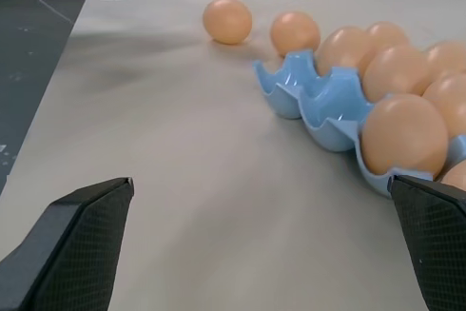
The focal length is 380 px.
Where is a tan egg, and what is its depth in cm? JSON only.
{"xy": [403, 135], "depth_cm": 18.2}
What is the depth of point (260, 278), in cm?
16.0
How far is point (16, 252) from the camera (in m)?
0.062
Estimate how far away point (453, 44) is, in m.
0.267
